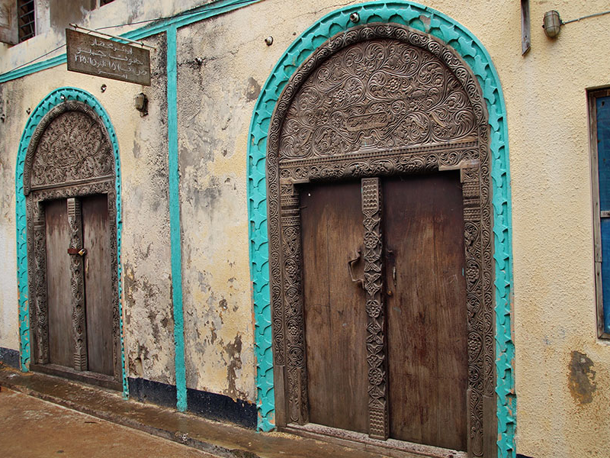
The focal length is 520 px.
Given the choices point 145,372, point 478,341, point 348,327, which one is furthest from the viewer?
point 145,372

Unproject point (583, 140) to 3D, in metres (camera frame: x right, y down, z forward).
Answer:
(1.55, -0.49, 2.91)

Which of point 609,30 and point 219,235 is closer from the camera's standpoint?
point 609,30

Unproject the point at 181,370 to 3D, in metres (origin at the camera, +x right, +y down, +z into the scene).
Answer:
(-1.10, 1.27, 4.65)

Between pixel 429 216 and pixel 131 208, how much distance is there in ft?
9.63

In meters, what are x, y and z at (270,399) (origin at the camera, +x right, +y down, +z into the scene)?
(-0.28, 1.35, 4.13)

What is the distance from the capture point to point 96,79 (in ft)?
17.6

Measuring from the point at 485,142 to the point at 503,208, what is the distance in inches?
16.8

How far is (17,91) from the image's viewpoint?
20.3 ft

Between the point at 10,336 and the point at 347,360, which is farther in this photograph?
the point at 10,336

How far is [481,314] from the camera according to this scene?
331 cm

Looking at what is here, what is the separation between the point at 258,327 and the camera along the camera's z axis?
414cm

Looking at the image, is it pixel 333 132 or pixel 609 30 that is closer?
pixel 609 30

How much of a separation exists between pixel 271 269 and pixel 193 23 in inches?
89.8

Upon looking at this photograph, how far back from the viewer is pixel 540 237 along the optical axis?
9.96 ft

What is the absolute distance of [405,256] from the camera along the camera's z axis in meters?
3.69

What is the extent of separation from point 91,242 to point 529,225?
4.51 m

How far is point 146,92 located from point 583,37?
3.65 meters

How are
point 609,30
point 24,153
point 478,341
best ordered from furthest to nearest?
point 24,153 → point 478,341 → point 609,30

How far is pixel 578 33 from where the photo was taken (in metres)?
2.91

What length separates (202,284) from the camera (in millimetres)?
4493

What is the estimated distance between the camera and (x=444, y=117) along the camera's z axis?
11.2ft

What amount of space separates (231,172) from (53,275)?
3.11 metres
